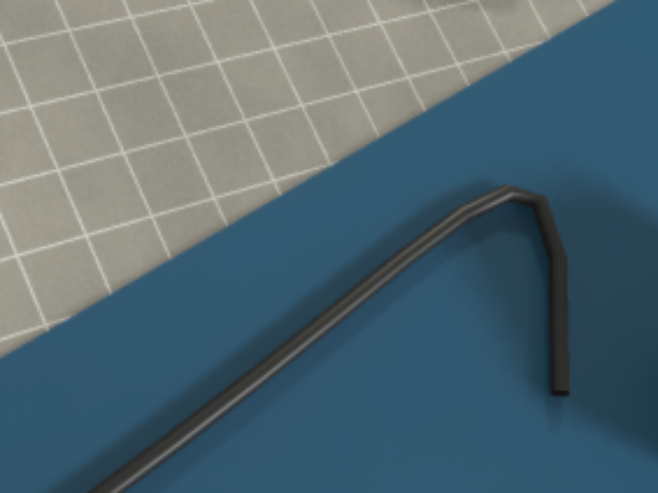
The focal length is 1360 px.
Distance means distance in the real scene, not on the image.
Going straight from the spot at pixel 356,403 to the spot at pixel 375,203 covers 0.04 m.
Along the camera's viewing axis, the spot at pixel 177,19 is 0.26 m out.
Looking through the camera, the spot at pixel 117,426 is about 0.22 m away.
distance from the spot at pixel 201,191 to the spot at pixel 322,138 is roughly 0.03 m
The spot at pixel 322,138 has a depth from the camera of 0.27 m.
